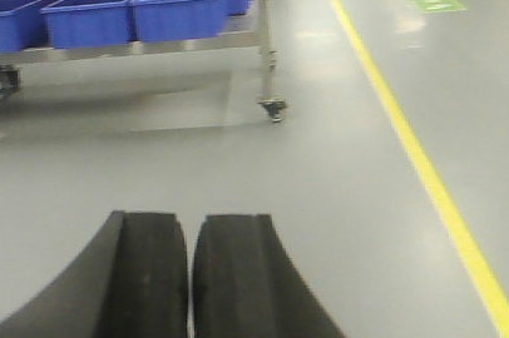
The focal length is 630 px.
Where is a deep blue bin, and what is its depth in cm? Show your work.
Pixel: (90, 19)
Opposite edges: (46, 23), (131, 16)
Span in pixels = sqrt((131 - 46)**2 + (23 - 16)**2) = 85 px
Actual span ~ 33.6 cm
Distance = focal length * actual span / span in pixels = 630 * 33.6 / 85 = 249.0 cm
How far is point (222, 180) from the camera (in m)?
2.178
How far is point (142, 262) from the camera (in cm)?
9.9
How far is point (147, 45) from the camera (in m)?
2.435
